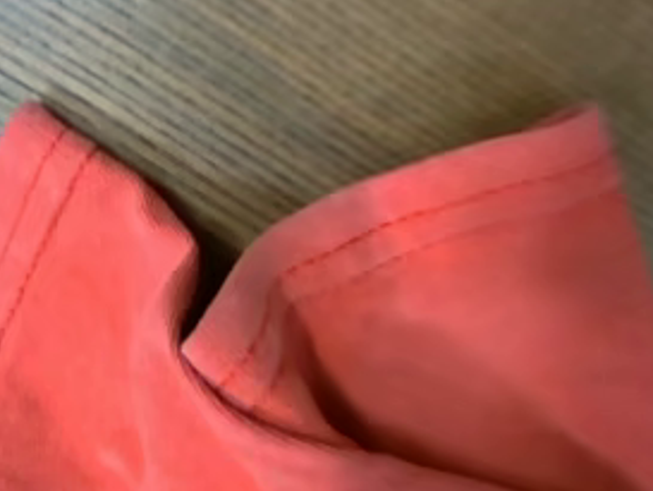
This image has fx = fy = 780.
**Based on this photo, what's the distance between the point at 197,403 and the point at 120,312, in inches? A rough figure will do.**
1 in

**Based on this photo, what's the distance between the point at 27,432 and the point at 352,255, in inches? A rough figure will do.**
3 in

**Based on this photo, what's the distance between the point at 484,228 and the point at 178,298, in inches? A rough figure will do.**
2 in

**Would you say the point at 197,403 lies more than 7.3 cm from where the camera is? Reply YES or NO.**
YES

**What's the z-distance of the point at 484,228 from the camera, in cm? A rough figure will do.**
14 cm

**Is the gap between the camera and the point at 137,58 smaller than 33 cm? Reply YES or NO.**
YES

